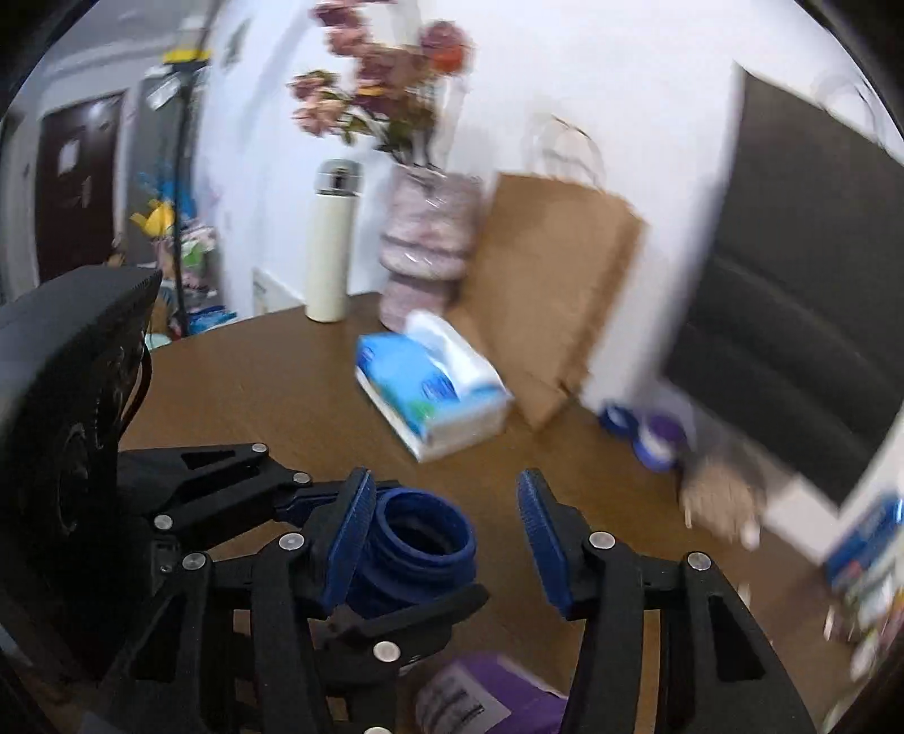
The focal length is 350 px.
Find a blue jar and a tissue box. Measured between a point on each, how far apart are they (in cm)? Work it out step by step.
Blue jar: pixel (396, 559), depth ≈ 10.5 cm
Tissue box: pixel (409, 378), depth ≈ 30.6 cm
Gap across the image ≈ 6.5 cm
Depth gap = 30.6 - 10.5 = 20.1 cm
Total distance = √(gap across the image² + depth gap²) = √(6.5² + 20.1²) = 21.1 cm
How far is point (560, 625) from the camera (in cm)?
18.8
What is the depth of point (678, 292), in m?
0.32
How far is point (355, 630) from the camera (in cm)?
7.5
